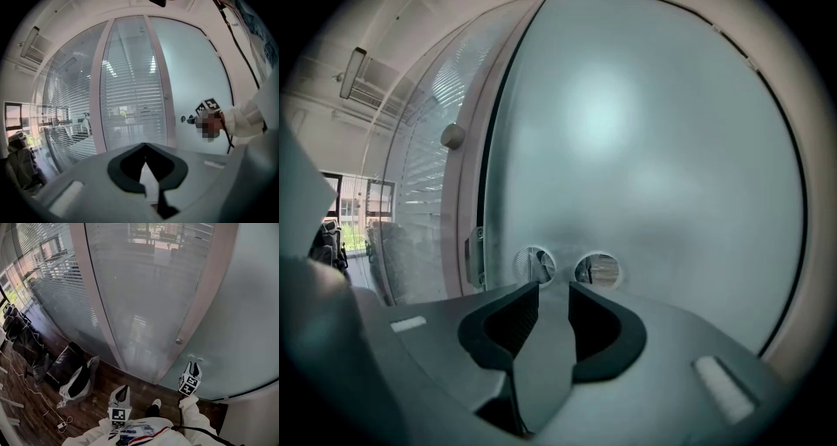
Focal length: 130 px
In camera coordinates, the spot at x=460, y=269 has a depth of 12.7 centimeters.
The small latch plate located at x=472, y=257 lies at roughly 12.6 centimeters from the camera.
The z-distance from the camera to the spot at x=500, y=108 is 14.3 centimeters.
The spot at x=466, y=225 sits 12.7 centimeters from the camera.
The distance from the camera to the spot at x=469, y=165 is 12.6 centimeters.
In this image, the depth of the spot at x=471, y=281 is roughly 12.7 centimeters.
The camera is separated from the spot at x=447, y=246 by 12.8 centimeters.
